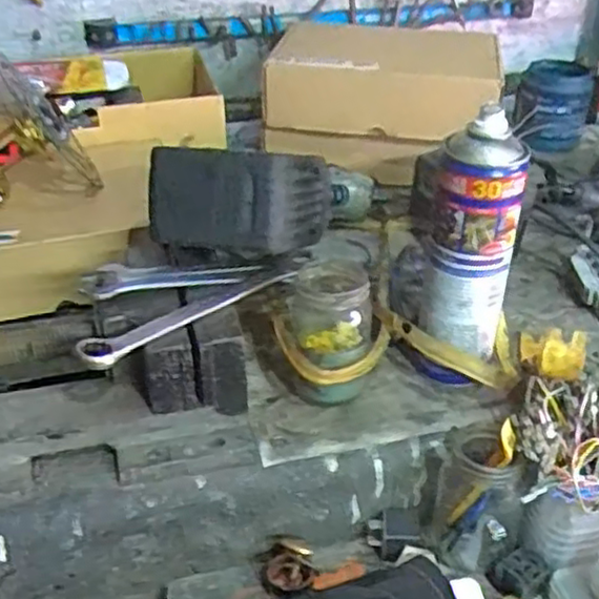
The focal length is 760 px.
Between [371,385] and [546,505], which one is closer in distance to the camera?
[546,505]

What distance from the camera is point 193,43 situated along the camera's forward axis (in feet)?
3.33

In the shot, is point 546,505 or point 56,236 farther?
point 56,236

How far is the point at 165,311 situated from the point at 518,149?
10.87 inches

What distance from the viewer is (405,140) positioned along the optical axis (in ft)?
2.94

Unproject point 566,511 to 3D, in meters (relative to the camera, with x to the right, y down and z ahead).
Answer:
(0.187, 0.148, 0.514)

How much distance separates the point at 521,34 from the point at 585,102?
0.18 meters

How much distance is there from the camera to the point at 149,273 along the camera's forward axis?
1.851ft

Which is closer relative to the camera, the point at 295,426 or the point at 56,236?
the point at 295,426

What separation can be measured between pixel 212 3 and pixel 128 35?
0.12 metres

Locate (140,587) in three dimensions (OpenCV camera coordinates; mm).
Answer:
(-117, 212, 553)

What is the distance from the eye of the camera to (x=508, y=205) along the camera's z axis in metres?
0.54

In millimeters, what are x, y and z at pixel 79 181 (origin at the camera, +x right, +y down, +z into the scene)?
(-219, -117, 773)

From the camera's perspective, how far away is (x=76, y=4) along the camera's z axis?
983 mm

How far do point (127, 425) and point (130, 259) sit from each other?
13.6cm

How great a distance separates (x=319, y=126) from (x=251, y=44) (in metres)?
0.21

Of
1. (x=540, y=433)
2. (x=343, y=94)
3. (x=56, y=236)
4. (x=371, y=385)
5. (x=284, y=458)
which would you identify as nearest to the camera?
(x=540, y=433)

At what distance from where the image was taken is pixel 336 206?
82.7 cm

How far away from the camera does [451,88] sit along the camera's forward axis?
0.84m

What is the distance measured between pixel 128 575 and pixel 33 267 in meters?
0.29

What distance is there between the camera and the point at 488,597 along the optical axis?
21.31 inches

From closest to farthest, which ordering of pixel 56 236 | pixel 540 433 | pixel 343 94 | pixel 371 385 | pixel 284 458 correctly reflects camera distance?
pixel 540 433 < pixel 284 458 < pixel 371 385 < pixel 56 236 < pixel 343 94

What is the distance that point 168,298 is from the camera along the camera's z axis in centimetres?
56.0
